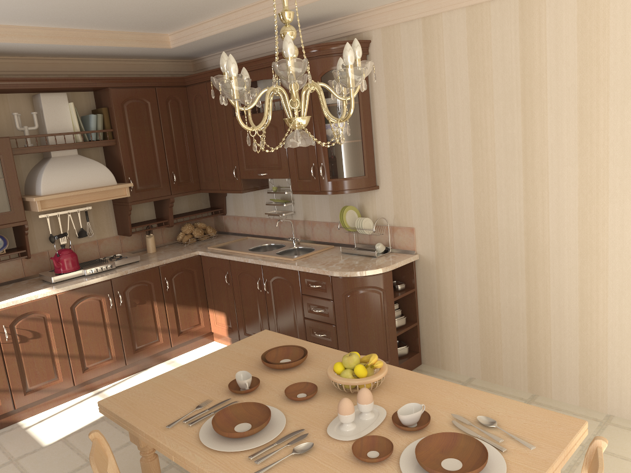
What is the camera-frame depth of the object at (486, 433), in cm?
175.3
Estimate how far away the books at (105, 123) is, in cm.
447.4
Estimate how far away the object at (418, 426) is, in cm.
180.3
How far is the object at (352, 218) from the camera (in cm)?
401.6
